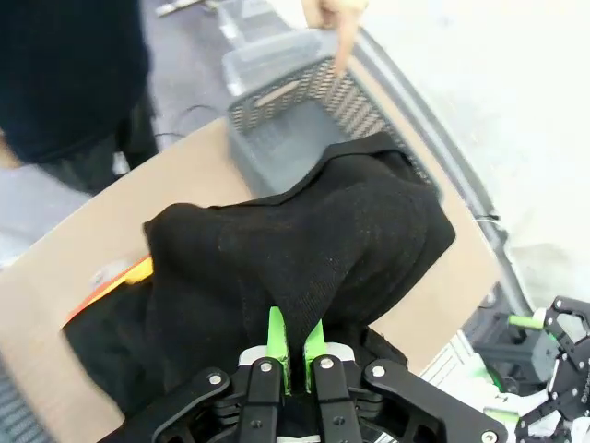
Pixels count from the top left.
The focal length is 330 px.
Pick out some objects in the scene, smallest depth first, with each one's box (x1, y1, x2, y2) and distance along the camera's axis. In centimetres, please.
gray plastic basket: [229, 57, 438, 197]; 57.4 cm
clear plastic container: [222, 30, 336, 96]; 151.9 cm
clear plastic container: [218, 0, 291, 48]; 161.8 cm

